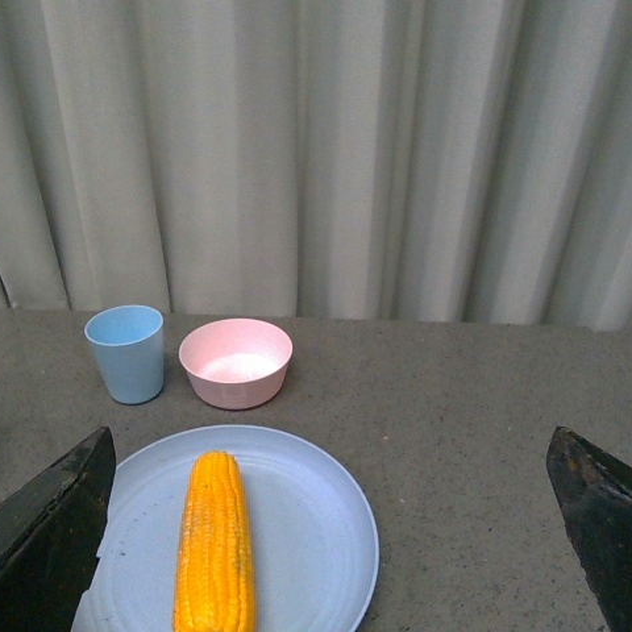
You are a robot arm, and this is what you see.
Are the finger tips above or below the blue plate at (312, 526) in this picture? above
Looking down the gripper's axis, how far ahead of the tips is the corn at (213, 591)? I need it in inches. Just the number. 4.5
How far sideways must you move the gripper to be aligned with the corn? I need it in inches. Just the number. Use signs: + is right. -1.8
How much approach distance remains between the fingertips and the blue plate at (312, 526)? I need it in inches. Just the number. 7.8
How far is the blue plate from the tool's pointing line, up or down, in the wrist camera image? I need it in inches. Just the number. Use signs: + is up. -10.7
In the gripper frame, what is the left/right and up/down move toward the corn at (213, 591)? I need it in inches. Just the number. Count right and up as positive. -1.8, -9.0
